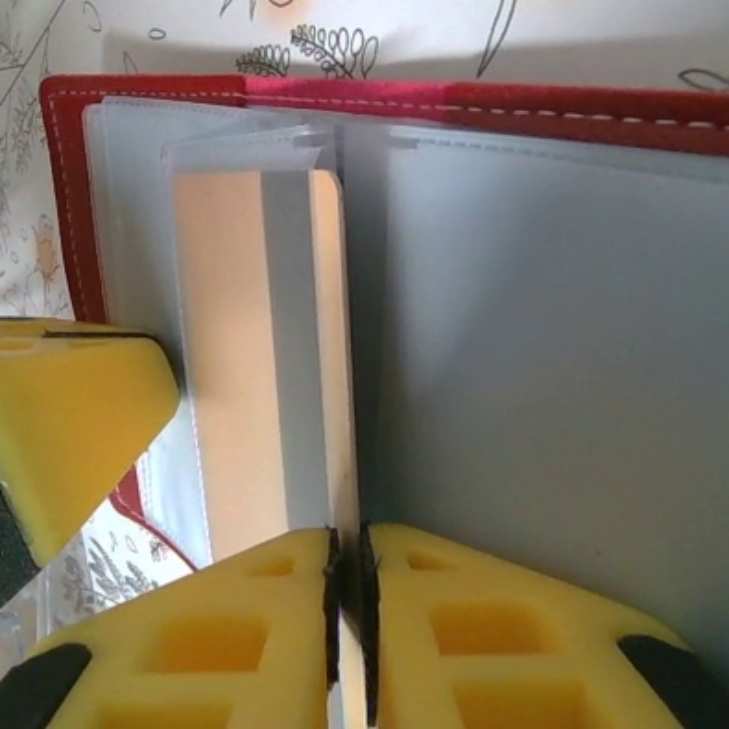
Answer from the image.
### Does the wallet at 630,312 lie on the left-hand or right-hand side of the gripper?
Right.

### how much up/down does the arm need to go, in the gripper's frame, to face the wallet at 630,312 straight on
4.3 cm up.

